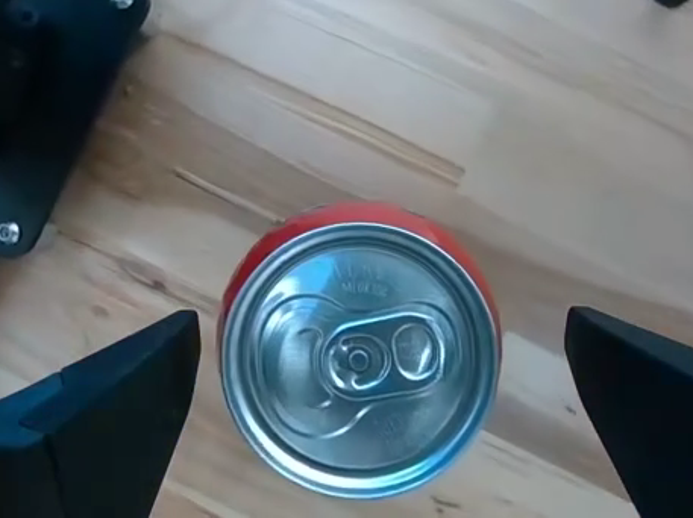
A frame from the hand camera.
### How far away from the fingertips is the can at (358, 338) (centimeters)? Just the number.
0.6

